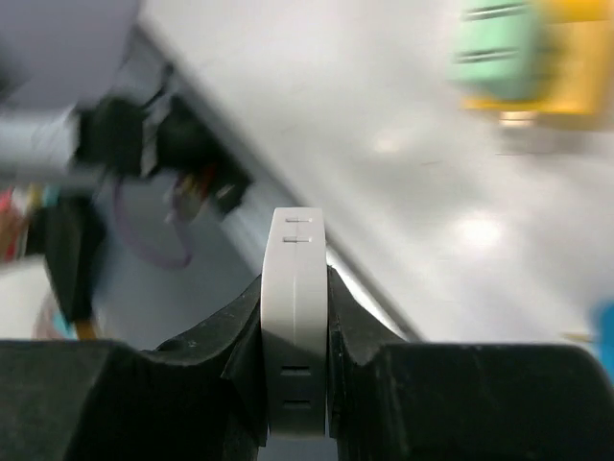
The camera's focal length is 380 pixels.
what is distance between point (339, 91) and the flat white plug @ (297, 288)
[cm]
Around 28.2 centimetres, point to point.
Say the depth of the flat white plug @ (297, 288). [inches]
Roughly 4.0 inches.
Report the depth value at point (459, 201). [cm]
It's 27.6 centimetres away.
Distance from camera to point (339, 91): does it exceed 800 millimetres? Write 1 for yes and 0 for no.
0
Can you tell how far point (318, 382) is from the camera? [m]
Depth: 0.103 metres.
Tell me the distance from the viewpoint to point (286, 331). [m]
Approximately 0.099 metres.
